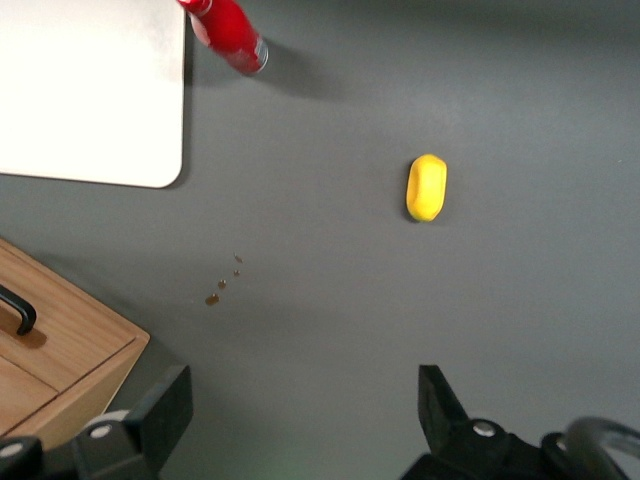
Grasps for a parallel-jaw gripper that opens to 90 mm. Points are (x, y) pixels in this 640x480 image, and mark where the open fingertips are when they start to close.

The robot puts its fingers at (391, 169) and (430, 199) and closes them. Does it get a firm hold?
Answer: No

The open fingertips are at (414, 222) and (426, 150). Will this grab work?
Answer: Yes

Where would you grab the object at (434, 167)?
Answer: [[400, 185], [448, 190]]

